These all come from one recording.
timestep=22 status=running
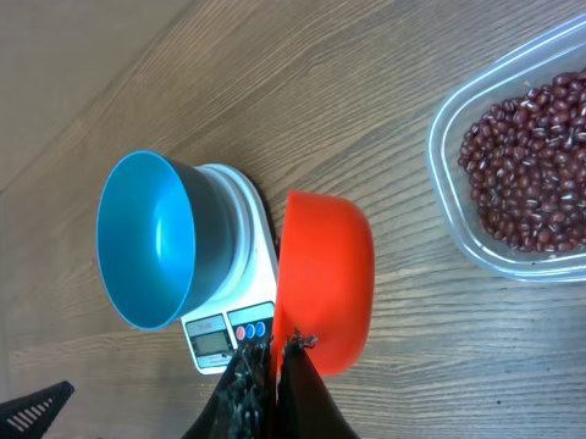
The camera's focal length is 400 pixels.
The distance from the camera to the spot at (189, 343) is 45.2 centimeters.
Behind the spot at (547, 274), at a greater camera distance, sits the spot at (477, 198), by 4.2 centimeters.
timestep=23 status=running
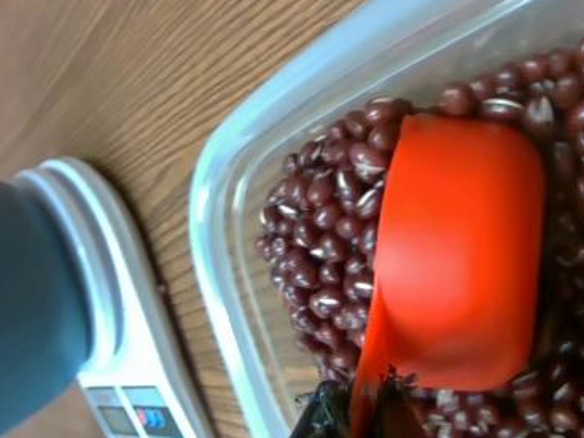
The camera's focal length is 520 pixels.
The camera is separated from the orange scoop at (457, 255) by 9.6 centimeters.
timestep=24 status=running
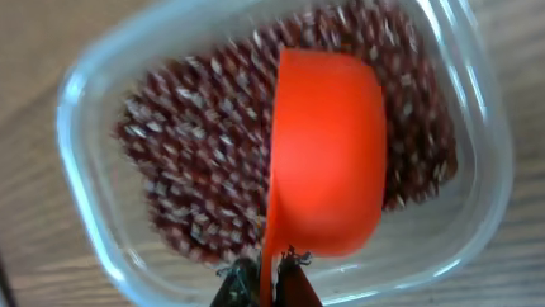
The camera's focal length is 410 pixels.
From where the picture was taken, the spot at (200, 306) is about 15.9 centimeters away.
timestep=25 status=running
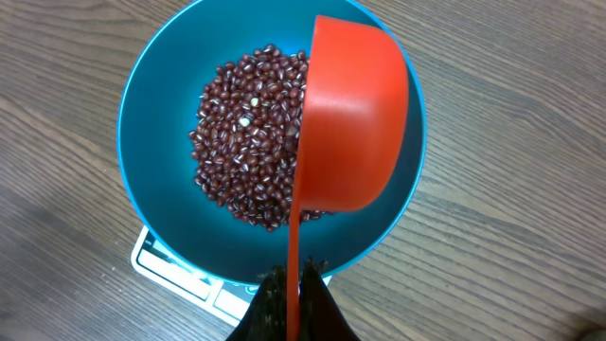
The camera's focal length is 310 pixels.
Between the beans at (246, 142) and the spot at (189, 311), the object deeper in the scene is the spot at (189, 311).
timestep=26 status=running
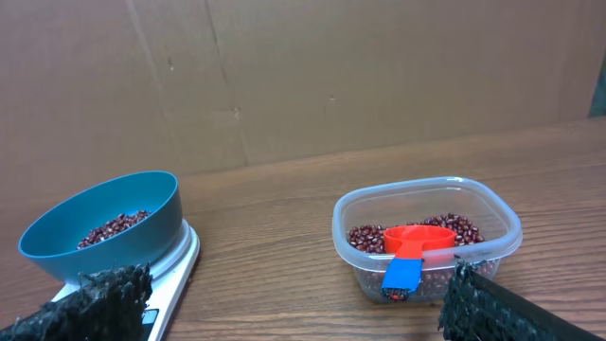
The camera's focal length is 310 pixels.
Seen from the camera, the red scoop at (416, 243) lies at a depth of 25.4 centimeters.
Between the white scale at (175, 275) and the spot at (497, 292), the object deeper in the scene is the white scale at (175, 275).
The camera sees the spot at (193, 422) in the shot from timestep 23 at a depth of 32.3 centimeters.
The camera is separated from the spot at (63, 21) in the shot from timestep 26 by 55.2 centimeters.
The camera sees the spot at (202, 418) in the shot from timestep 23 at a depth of 32.9 centimeters.
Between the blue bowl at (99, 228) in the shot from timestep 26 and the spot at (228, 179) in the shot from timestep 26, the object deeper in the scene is the spot at (228, 179) in the shot from timestep 26.
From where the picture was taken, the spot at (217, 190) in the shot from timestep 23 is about 13.5 centimeters away.
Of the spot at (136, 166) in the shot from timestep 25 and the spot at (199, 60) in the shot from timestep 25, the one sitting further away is the spot at (199, 60) in the shot from timestep 25.
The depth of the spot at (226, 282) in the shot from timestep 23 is 14.5 centimeters.
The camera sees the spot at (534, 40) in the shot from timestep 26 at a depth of 51.9 centimeters.
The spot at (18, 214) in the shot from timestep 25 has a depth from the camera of 27.5 centimeters.
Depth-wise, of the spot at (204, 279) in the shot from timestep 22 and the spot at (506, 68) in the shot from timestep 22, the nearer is the spot at (506, 68) in the shot from timestep 22.
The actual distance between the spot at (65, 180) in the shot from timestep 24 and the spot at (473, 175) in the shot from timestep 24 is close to 24.4 centimeters.
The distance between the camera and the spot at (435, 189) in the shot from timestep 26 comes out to 33.3 centimeters.
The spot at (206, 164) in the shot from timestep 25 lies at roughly 21.5 centimeters from the camera.
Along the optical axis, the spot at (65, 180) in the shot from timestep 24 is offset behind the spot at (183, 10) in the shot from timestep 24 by 13.1 centimeters.
